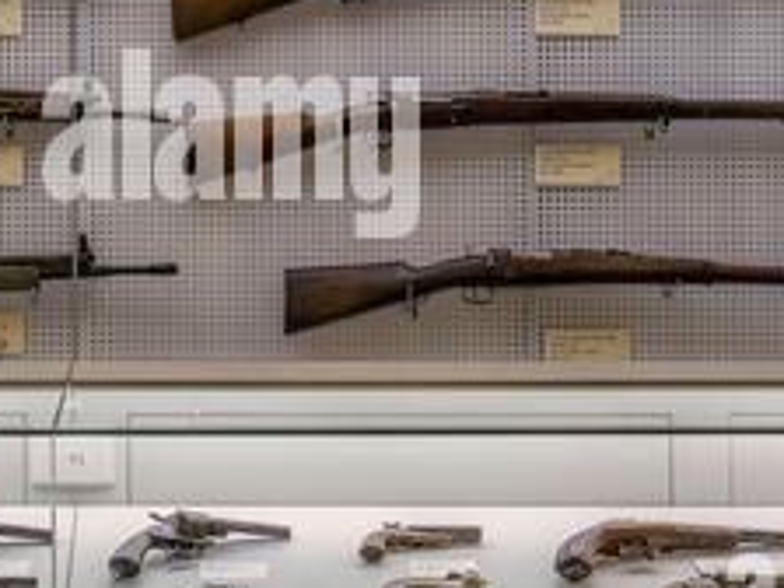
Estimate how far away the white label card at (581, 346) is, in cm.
435.2
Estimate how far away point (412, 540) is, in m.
2.715
